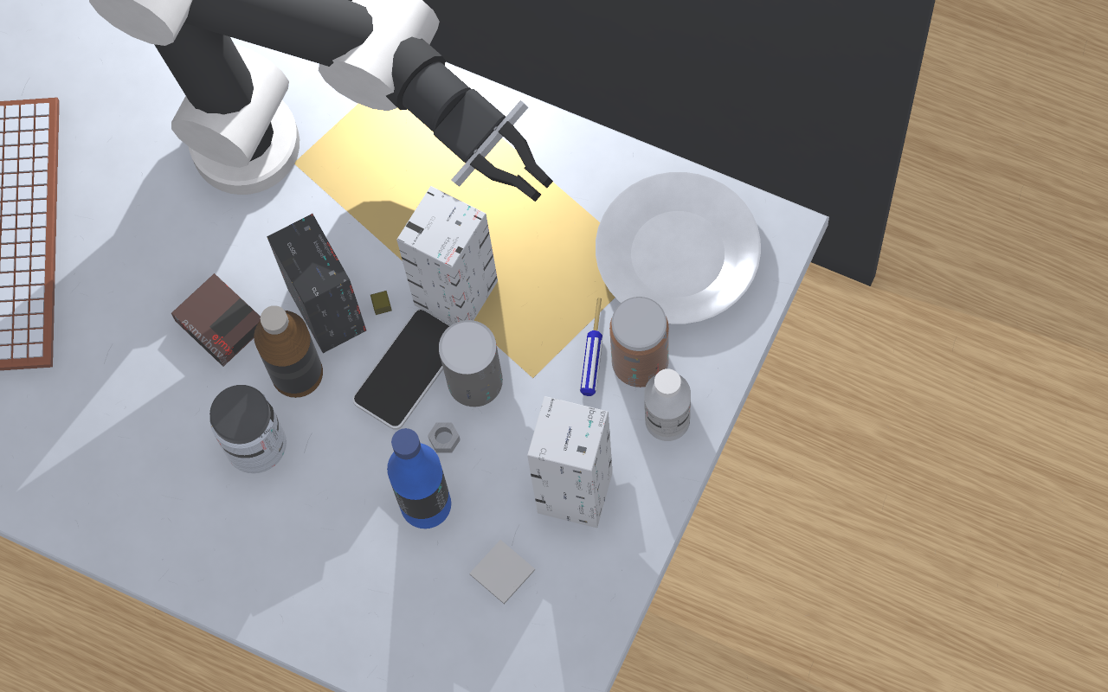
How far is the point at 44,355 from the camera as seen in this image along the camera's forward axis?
9.222 ft

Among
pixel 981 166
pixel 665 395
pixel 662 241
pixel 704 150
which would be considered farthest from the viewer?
pixel 981 166

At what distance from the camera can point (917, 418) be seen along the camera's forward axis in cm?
364.1

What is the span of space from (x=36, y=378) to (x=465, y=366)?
21.33 inches

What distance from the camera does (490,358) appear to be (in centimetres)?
267.0

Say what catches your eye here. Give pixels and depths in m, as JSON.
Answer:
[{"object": "jar", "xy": [248, 429], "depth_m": 2.653}, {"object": "box", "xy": [570, 461], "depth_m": 2.519}]

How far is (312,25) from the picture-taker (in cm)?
261.6

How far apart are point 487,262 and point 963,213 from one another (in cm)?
125.5

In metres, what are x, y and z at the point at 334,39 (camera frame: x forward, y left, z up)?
(2.635, 0.247, 0.345)

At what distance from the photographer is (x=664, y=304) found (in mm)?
2803

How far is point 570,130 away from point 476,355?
0.378 m

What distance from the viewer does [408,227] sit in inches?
104.07

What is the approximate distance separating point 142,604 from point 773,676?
968 millimetres

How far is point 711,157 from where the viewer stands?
3.558m

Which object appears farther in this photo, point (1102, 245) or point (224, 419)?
point (1102, 245)

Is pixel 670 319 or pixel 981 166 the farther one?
pixel 981 166

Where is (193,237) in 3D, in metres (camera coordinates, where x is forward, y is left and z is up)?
(2.872, 0.442, 0.133)

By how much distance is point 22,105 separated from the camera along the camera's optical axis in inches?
115.29
